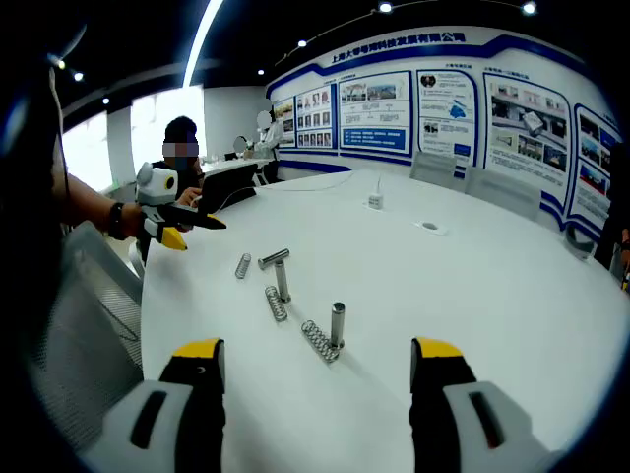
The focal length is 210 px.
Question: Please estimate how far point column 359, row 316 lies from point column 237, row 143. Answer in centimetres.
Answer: 367.2 centimetres.

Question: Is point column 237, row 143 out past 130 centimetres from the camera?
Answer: Yes.

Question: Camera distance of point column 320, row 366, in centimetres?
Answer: 17.5 centimetres.

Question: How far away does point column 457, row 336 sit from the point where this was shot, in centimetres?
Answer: 18.4 centimetres.

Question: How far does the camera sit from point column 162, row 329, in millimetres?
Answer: 196 millimetres.

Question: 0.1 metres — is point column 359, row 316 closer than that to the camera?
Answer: No.

